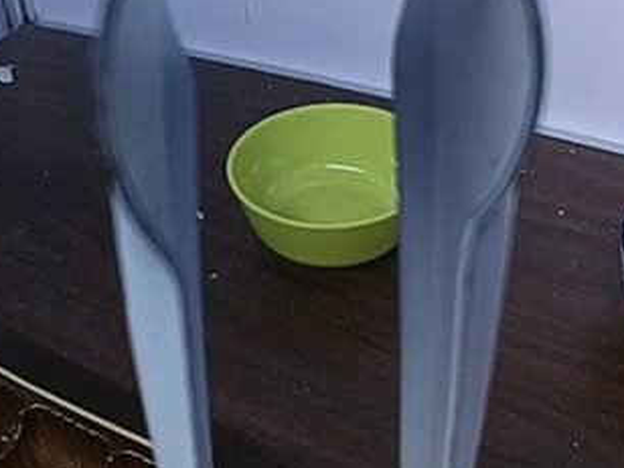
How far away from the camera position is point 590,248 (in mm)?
379

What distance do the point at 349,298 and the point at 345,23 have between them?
26.0 centimetres

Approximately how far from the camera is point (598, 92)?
461mm

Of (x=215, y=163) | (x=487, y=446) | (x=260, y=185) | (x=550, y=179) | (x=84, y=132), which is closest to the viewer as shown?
(x=487, y=446)

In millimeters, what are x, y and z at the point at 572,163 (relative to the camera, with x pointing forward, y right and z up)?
(441, 176, 45)

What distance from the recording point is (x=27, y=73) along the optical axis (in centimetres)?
58.1

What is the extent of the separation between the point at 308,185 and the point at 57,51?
13.43 inches

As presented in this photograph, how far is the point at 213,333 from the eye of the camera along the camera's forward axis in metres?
0.35

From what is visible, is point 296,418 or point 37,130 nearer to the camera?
point 296,418

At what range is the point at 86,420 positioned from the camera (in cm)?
24.5

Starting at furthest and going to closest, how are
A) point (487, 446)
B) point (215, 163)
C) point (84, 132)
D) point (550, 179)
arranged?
point (84, 132) > point (215, 163) > point (550, 179) > point (487, 446)

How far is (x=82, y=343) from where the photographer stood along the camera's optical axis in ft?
1.13

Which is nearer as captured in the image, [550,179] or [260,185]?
[260,185]

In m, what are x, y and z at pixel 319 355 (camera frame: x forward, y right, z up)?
(0.336, 0.004, -0.060)

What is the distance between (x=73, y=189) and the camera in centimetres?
44.5

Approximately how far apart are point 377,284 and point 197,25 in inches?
13.63

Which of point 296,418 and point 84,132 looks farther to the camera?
point 84,132

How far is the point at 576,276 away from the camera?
0.36m

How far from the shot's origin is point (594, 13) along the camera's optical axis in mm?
425

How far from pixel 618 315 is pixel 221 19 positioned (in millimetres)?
417

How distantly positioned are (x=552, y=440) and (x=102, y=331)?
0.754ft

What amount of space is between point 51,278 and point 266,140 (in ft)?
0.49

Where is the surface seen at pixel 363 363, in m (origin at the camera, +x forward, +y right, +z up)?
(0.331, 0.025, -0.063)
